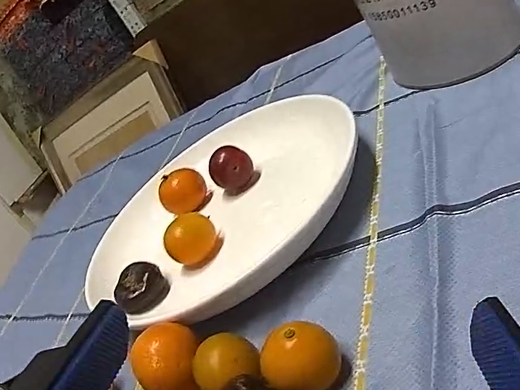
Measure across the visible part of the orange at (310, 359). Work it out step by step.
Real size: about 3.6 cm
Endpoints: (260, 359), (341, 359)
Size in the image = 341 - 260 = 81 px
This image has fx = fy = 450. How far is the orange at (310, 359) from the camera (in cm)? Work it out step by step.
Distance from the camera = focal length * real size / size in the image = 450 * 3.6 / 81 = 20.0 cm
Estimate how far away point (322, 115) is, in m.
0.37
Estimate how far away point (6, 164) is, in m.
1.37
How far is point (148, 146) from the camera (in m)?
0.68
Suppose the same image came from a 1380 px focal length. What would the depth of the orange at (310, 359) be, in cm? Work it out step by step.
Distance from the camera = focal length * real size / size in the image = 1380 * 3.6 / 81 = 61.3 cm
